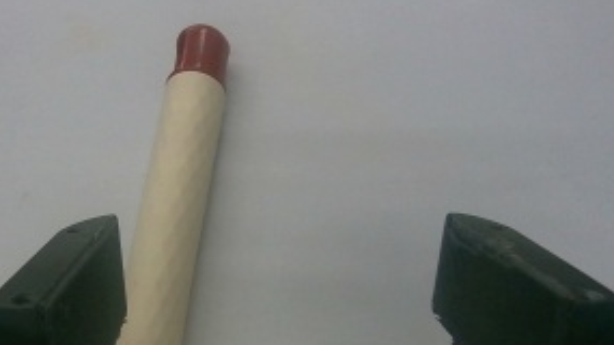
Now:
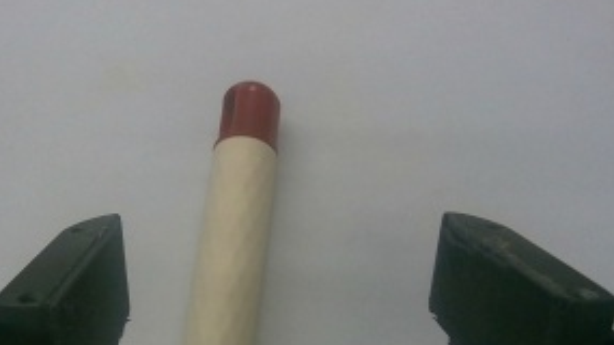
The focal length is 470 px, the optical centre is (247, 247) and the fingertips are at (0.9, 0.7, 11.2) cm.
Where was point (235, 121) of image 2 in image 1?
[187, 58]
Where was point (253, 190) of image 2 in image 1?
[200, 118]
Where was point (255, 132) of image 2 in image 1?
[205, 69]
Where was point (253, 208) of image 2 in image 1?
[200, 135]
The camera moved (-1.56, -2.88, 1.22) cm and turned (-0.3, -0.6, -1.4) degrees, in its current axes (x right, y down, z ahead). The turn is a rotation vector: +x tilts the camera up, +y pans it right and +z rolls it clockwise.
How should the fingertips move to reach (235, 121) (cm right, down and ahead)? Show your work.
Same point in image 1: (187, 58)
Lens distortion: small
Without the rotation = (187, 58) rotated by (0.3, 0.6, 1.4) degrees = (197, 54)
Disparity in y = 54 - 121 = -67 px
Pixels from centre = 54 - 247 = -193 px
Depth = (focal length * move down - pixels from centre * move ahead) / disparity = (470 * (-2.88) - (-193) * 1.22) / (-67) = (-1353.6 - (-235.46)) / (-67) = -1118.14 / (-67) = 16.7 cm
Right of the camera = (x - centre x) * depth / focal length = (235 - 247) * 16.7 / 470 = -0.4 cm
Down from the camera = (y - centre y) * depth / focal length = (121 - 247) * 16.7 / 470 = -4.5 cm
Offset = (right, down, depth) - fingertips = (-0.4, -4.5, 16.7) - (0.9, 0.7, 11.2) = (-1.3, -5.2, 5.5) cm
If I closed now, would that point be between the fingertips? no
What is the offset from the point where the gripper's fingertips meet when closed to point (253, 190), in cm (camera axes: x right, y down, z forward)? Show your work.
Same point in image 1: (200, 118)
Lens distortion: small
Without the rotation = (200, 118) rotated by (0.3, 0.6, 1.4) degrees = (208, 114)
Disparity in y = 114 - 190 = -76 px
Pixels from centre = 114 - 247 = -133 px
Depth = (focal length * move down - pixels from centre * move ahead) / disparity = (470 * (-2.88) - (-133) * 1.22) / (-76) = (-1353.6 - (-162.26)) / (-76) = -1191.34 / (-76) = 15.7 cm
Right of the camera = (x - centre x) * depth / focal length = (253 - 247) * 15.7 / 470 = 0.2 cm
Down from the camera = (y - centre y) * depth / focal length = (190 - 247) * 15.7 / 470 = -1.9 cm
Offset = (right, down, depth) - fingertips = (0.2, -1.9, 15.7) - (0.9, 0.7, 11.2) = (-0.7, -2.6, 4.5) cm
If I closed now, would that point be between the fingertips? no
